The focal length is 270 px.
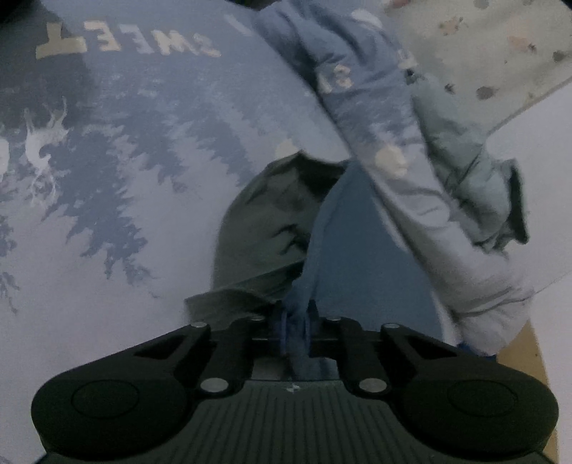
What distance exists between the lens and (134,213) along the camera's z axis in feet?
0.438

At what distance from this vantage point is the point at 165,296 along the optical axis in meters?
0.130

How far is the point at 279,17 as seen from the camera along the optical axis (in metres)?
0.482

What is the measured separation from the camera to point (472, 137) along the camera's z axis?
548 mm

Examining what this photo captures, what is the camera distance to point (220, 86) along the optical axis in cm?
26.7

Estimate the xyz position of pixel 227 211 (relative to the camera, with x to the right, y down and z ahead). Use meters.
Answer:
(-0.051, -0.024, 0.194)

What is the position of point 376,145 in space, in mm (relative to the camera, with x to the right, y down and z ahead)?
(170, -204, 516)

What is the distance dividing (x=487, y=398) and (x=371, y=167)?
544 mm

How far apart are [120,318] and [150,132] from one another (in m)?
0.135

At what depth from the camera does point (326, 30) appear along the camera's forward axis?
1.571 ft

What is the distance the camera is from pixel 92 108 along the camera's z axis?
12.6 cm

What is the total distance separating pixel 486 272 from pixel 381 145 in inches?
18.55

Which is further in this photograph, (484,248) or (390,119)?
(484,248)

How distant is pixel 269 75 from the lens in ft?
1.323

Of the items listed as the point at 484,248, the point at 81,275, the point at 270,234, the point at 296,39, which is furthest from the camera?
the point at 484,248

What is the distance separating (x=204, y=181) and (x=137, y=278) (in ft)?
0.317

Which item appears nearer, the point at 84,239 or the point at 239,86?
the point at 84,239

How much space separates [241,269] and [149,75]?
19.8 cm

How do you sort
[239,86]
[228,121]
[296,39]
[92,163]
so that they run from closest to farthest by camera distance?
[92,163] → [228,121] → [239,86] → [296,39]

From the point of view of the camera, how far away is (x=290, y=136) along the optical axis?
0.352 meters

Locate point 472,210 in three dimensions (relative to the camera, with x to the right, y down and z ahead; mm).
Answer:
(486, -89, 614)

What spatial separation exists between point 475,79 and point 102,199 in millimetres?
1297

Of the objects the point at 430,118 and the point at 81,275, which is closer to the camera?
the point at 81,275
